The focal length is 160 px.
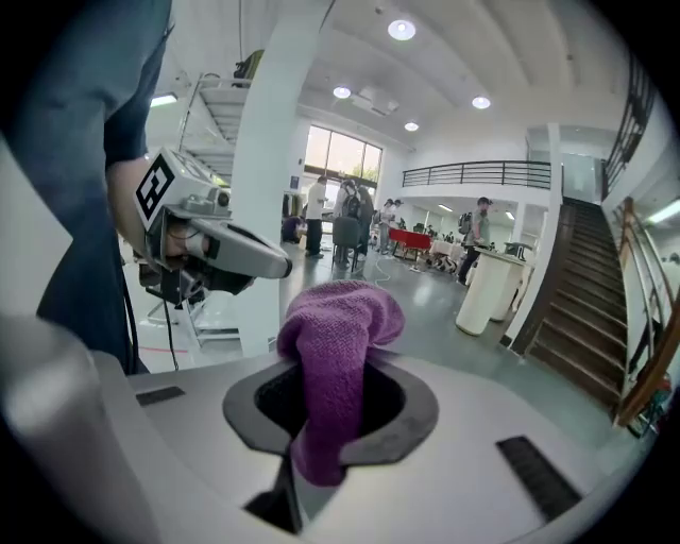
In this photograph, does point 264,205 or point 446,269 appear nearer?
point 264,205

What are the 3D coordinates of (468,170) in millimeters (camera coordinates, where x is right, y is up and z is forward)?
(4545, 3406, 4173)

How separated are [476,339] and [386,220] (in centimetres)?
351.2

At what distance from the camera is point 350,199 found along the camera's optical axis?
2.565 meters

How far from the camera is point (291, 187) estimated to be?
5317 mm

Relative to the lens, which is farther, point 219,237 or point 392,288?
point 392,288

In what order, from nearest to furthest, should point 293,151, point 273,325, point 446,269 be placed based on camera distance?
point 273,325, point 446,269, point 293,151

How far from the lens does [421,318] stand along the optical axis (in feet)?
4.690

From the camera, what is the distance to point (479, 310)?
111.2 cm

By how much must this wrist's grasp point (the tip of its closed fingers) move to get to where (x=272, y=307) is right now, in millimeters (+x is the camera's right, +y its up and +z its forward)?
(-378, -181, 797)

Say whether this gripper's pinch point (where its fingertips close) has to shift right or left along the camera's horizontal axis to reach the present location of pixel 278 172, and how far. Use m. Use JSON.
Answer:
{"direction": "left", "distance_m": 0.275}

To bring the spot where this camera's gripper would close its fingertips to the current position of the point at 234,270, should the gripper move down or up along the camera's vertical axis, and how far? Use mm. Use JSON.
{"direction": "up", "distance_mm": 51}

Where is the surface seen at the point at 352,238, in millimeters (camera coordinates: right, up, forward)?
(211, 427, 2277)

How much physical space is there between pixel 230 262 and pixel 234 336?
135.9cm

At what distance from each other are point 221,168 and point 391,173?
738.5 cm

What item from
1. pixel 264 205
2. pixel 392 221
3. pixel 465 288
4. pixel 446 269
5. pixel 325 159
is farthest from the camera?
pixel 325 159

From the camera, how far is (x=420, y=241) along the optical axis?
3.638 meters

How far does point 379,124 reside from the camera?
16.721 feet

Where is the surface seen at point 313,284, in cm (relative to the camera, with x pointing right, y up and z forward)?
(-28.2, -19.2, 190.7)

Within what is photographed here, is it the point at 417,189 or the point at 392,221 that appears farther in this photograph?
the point at 417,189

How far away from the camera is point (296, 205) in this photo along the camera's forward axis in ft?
17.830

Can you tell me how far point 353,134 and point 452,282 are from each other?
664.4 cm

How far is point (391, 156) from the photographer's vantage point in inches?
249.58

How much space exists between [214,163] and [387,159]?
746.0cm

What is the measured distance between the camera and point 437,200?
5815 millimetres

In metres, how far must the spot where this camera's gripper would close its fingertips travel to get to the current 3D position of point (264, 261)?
0.089

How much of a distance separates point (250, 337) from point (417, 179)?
8.000m
